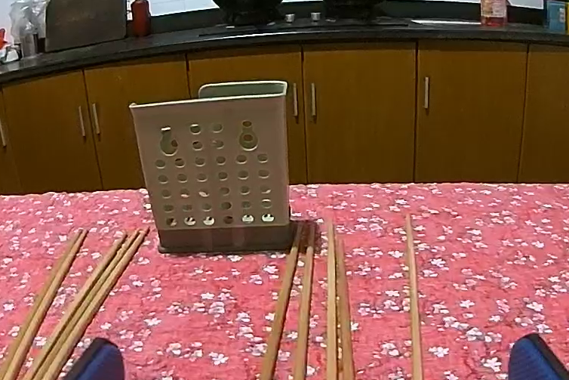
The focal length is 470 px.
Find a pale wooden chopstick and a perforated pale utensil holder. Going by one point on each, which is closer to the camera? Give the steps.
Pale wooden chopstick: pixel (20, 346), depth ~ 28.4 cm
Perforated pale utensil holder: pixel (213, 155), depth ~ 38.3 cm
Depths: 28.4 < 38.3
Closer to the camera: pale wooden chopstick
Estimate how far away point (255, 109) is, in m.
0.365
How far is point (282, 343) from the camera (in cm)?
30.7
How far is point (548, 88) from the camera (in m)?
1.508
